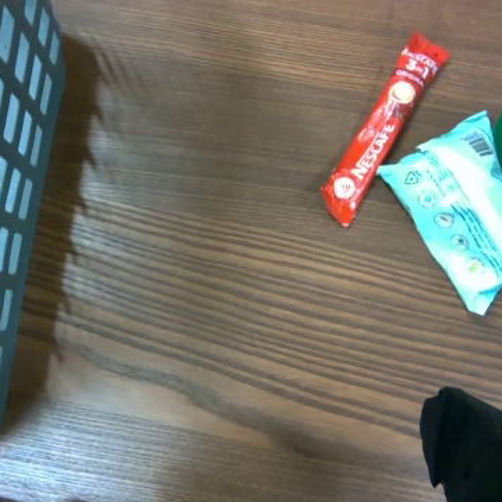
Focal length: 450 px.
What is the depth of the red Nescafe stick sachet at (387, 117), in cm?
34.1
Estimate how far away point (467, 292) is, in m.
0.302
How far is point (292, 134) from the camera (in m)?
0.344
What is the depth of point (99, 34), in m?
0.362
